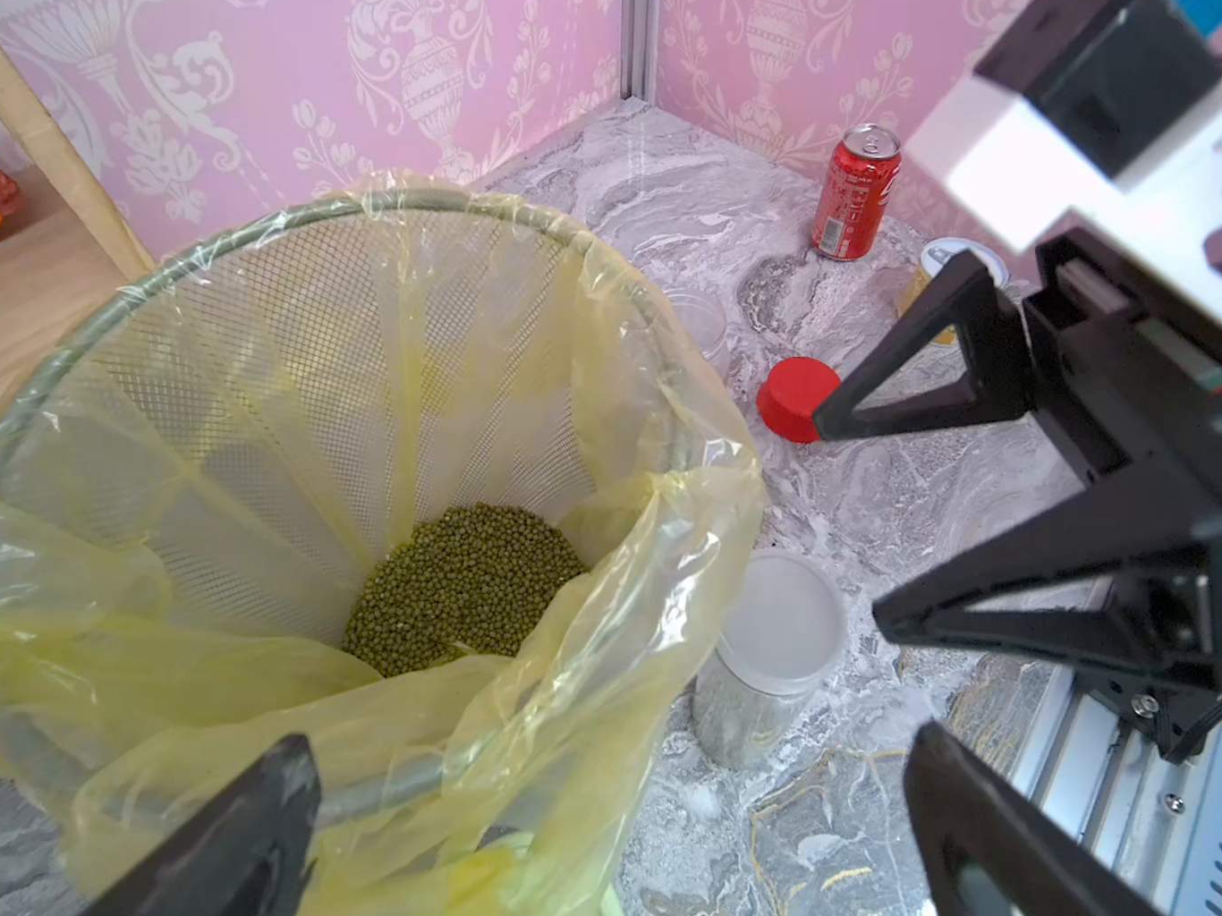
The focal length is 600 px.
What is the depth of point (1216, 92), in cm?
12.2
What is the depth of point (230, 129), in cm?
53.5
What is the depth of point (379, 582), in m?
0.42
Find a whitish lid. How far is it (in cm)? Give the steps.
Position in the image: (784, 636)
Edge pixels: (762, 692), (813, 562)
Span in pixels = sqrt((813 - 762)^2 + (692 - 562)^2) = 140 px
Physical span: about 5.7 cm
Distance = focal length * physical span / span in pixels = 600 * 5.7 / 140 = 24.4 cm
